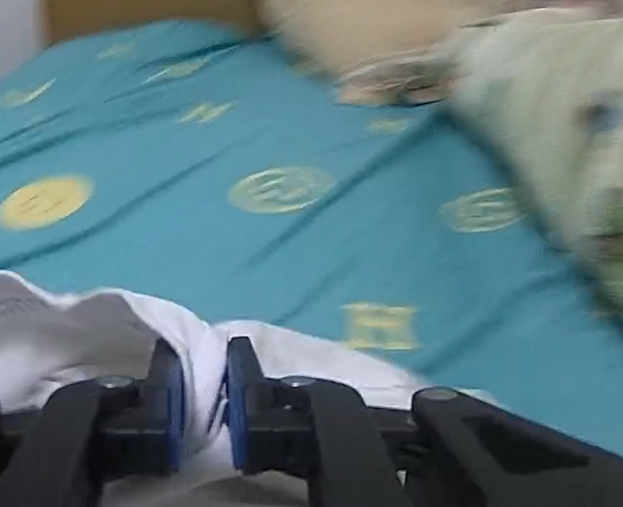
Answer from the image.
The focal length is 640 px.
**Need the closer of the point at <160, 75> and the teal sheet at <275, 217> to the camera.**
the teal sheet at <275, 217>

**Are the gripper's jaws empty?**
No, they hold white fabric.

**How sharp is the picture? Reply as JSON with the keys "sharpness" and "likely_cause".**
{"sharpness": "blurry", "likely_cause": "camera motion"}

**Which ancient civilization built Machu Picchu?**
The Inca.

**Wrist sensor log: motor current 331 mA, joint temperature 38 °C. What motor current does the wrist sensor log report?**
The motor current is reported as 331 mA.

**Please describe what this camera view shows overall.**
A black gripper at the bottom of the view is pinching a piece of white fabric. Behind it is a teal sheet with yellow designs, spread out over what looks like a bed. Some pale, bulky fabric items that look like pillows or bedding lie toward the upper right.

